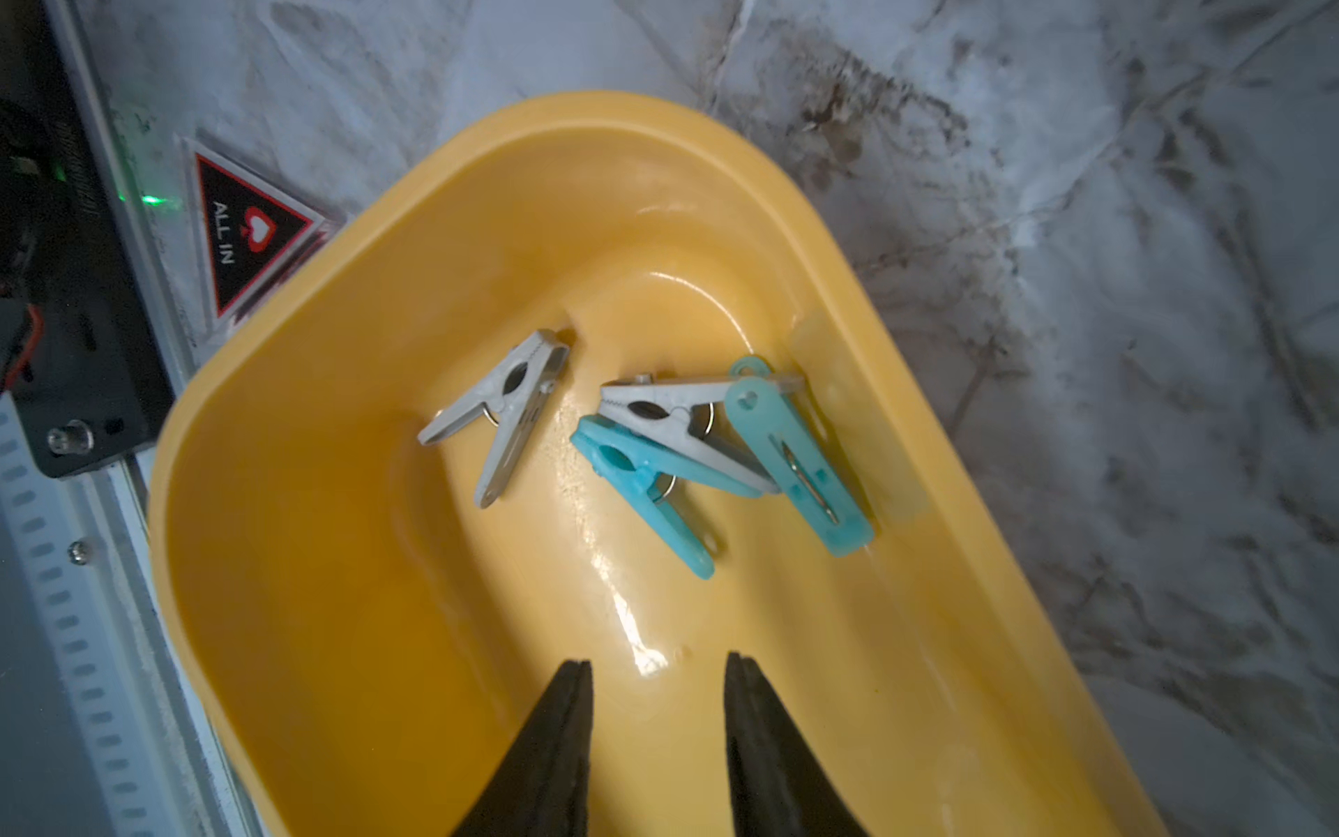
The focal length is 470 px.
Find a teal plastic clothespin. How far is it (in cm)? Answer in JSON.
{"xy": [764, 420], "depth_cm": 11.5}
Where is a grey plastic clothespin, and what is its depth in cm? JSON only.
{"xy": [509, 396], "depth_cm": 14.1}
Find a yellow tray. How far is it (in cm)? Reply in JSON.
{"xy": [374, 614], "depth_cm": 14.5}
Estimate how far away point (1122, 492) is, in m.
0.122
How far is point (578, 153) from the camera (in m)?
0.083
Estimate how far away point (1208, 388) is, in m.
0.116
